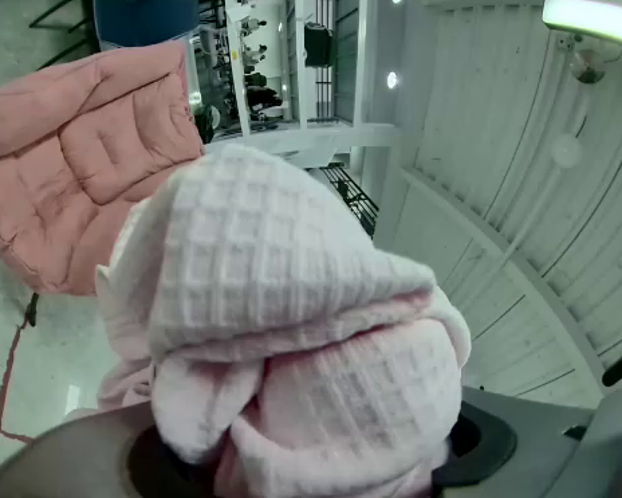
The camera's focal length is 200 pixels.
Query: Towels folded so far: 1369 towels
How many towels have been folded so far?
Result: 1369 towels
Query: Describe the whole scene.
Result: The view is tilted sideways inside a large indoor space with a pale panelled ceiling and lights on the right. A light pink waffle-textured cloth fills the middle, just above the grey and black gripper parts at the bottom. A cushioned pink seat is on the left, and a cluttered area with dark objects and pale beams is at the top.
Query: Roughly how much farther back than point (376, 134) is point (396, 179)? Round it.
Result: About 0.4 metres
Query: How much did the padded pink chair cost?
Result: Can't tell from the photo.
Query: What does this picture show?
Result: A pale pink, waffle-textured cloth is bunched up close to the camera, with a padded pink chair and a large white-ceilinged room behind it.
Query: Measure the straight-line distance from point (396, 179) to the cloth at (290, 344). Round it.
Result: About 2.7 metres
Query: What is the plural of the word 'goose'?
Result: Geese
